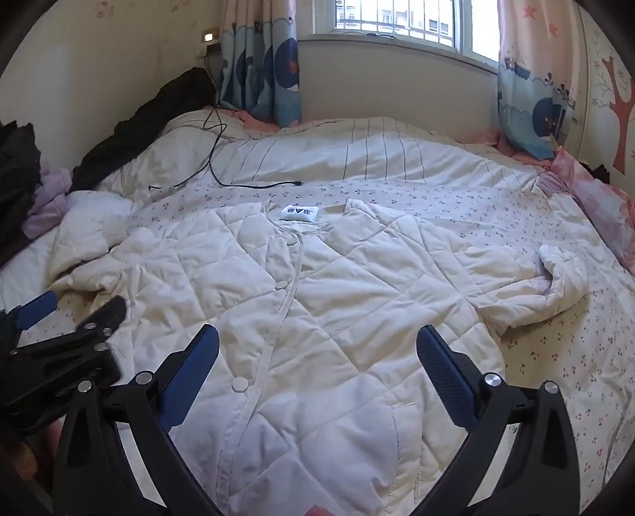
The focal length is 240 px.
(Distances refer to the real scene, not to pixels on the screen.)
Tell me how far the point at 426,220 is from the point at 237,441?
410 mm

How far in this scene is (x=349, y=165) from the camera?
0.60m

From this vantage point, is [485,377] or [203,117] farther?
[203,117]

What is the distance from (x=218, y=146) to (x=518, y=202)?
92.0 centimetres

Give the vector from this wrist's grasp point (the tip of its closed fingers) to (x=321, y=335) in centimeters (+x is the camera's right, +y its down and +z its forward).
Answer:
(0.4, 4.1, 10.5)

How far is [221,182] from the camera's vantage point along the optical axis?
1.980 feet

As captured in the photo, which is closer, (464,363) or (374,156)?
(464,363)

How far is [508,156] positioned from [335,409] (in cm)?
116.4

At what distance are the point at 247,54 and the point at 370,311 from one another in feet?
3.26

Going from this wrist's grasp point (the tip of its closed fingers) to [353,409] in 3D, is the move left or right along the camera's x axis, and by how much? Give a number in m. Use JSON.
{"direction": "right", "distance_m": 0.028}

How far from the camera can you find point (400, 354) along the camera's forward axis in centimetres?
21.1

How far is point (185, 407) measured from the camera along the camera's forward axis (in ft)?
0.23

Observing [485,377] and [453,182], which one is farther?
[453,182]

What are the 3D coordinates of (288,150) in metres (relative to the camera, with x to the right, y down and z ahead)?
(-0.081, -0.318, 0.672)

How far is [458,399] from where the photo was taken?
2.56 inches

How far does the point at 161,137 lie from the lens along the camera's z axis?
0.62 meters

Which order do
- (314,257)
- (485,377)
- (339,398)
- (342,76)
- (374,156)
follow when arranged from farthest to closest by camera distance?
(342,76) > (374,156) > (314,257) > (339,398) > (485,377)

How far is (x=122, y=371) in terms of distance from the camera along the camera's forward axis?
0.16 m

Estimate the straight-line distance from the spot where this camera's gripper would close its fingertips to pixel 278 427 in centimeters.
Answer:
9.8

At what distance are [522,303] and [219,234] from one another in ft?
1.46

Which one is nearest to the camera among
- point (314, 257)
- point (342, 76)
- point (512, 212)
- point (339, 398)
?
point (339, 398)

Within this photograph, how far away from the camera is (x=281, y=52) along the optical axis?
0.64 meters

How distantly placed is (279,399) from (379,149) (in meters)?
0.66

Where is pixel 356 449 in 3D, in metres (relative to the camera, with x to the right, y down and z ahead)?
(0.029, 0.135, 0.132)

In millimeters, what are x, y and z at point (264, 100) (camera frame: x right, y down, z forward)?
(-203, -616, 794)

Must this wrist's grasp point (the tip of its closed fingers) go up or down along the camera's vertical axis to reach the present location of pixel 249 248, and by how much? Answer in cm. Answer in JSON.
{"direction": "up", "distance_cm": 5.0}

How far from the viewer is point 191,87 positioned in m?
0.72
